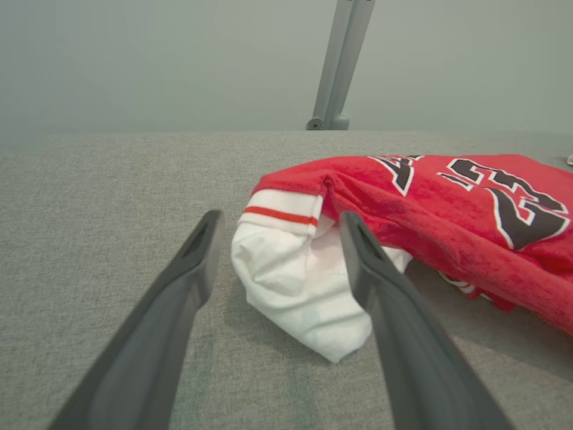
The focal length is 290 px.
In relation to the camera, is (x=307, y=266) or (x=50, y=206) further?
(x=50, y=206)

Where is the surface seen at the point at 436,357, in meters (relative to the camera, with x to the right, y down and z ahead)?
(0.030, 0.029, 0.061)

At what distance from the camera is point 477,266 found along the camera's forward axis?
14.4 centimetres

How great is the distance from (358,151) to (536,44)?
26.47 inches

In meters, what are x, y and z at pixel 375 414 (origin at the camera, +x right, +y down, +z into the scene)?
(0.043, 0.097, 0.145)

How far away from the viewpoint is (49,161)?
9.56 inches

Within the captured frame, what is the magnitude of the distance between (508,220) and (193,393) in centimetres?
19.5

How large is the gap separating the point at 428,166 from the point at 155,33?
49.3 centimetres

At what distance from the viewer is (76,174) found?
23.2cm

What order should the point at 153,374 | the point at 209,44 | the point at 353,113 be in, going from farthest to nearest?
1. the point at 353,113
2. the point at 209,44
3. the point at 153,374

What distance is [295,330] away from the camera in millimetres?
139

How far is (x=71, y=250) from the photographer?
17.9cm

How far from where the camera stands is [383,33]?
0.566 m

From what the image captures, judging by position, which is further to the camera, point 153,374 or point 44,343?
point 44,343

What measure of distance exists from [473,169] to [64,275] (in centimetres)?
28.8

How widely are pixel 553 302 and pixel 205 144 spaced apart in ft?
0.958

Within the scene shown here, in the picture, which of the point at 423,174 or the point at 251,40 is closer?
the point at 423,174

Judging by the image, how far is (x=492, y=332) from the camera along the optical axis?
0.185 meters

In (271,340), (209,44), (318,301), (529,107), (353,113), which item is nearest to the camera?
(318,301)

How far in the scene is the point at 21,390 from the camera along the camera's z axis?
0.125 m

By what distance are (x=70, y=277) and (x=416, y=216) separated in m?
0.196

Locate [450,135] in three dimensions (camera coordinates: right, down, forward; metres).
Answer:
(0.226, -0.110, 0.409)

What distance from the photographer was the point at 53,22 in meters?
0.411
